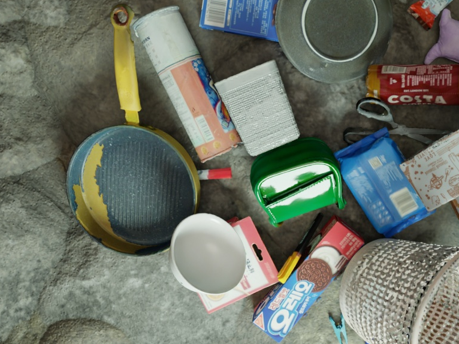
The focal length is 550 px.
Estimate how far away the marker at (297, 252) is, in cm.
83.6
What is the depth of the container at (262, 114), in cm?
79.0
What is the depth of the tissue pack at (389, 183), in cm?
82.3
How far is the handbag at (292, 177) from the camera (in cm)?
80.9
